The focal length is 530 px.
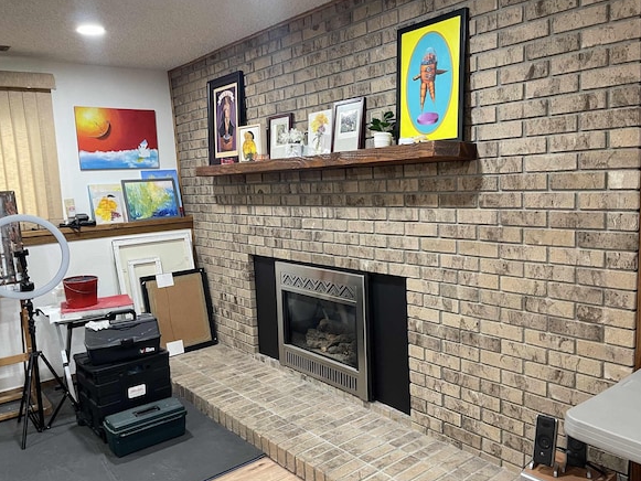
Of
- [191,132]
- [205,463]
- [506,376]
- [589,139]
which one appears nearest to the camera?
[589,139]

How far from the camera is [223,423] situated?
3113mm

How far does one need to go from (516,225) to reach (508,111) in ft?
1.54

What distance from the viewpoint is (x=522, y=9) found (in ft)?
6.84

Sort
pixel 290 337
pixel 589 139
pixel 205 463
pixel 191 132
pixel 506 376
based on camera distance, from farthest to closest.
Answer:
pixel 191 132
pixel 290 337
pixel 205 463
pixel 506 376
pixel 589 139

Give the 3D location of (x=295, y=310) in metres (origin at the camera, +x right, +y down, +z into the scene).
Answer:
(-0.17, 0.47, 3.56)

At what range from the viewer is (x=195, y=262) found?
450 centimetres

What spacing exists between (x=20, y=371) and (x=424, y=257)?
304 cm

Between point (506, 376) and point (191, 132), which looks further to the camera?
point (191, 132)

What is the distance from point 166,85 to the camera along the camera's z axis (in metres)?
4.43

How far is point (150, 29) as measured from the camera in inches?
126

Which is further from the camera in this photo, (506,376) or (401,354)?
(401,354)

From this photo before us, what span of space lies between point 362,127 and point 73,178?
244 cm

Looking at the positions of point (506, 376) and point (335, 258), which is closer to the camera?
point (506, 376)

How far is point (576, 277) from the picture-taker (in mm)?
2015

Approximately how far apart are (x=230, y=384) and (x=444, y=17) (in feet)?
8.25

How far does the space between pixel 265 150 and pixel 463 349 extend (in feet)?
5.87

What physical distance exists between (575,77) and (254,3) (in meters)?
1.73

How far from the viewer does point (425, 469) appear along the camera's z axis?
7.76ft

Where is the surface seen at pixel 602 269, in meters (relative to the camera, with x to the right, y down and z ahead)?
(1.03, 0.11, 1.94)

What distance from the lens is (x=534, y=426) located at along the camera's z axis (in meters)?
2.22

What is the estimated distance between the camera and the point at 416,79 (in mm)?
2477

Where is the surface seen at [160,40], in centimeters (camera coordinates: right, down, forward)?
(-106, -132, 346)
